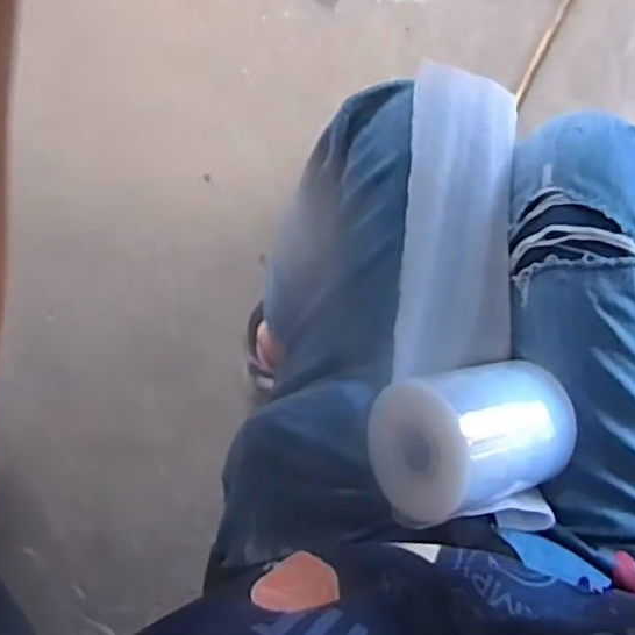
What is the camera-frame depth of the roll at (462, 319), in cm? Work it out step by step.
Edge pixels: (495, 81), (434, 526)
True span across the line of sight ≈ 26.8 cm
Span in the image = sqrt((495 - 434)^2 + (526 - 81)^2) = 449 px
Focal length ≈ 780 px
Distance = focal length * true span / span in the image = 780 * 26.8 / 449 = 46.6 cm
